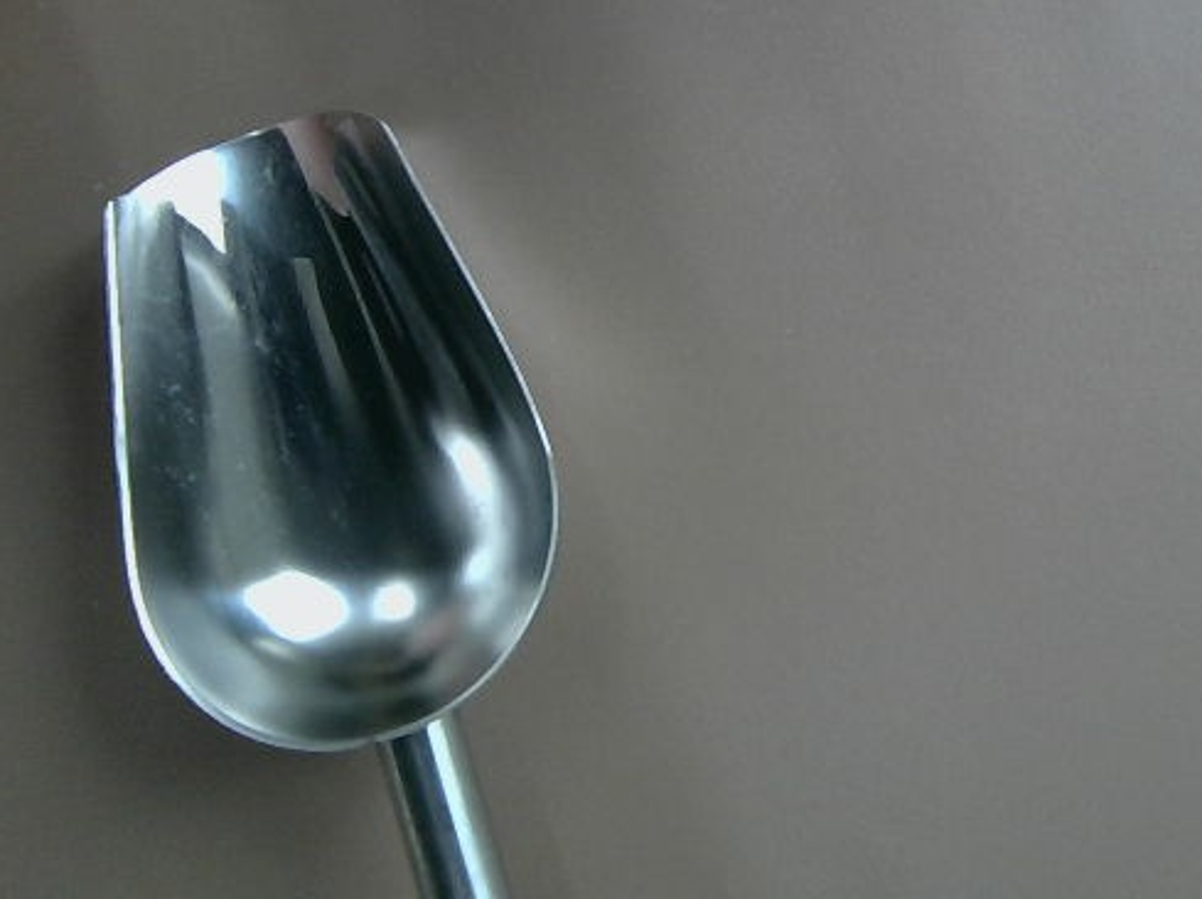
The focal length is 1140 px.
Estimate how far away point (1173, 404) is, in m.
0.291
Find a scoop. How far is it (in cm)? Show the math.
Pixel: (337, 470)
Edge pixels: (123, 524), (555, 497)
Size in the image = √((555 - 123)² + (524 - 497)²) = 433 px
True size ≈ 9.6 cm
Depth = focal length · true size / size in the image = 1140 · 9.6 / 433 = 25.3 cm
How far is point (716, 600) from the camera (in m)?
0.291
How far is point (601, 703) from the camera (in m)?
0.291
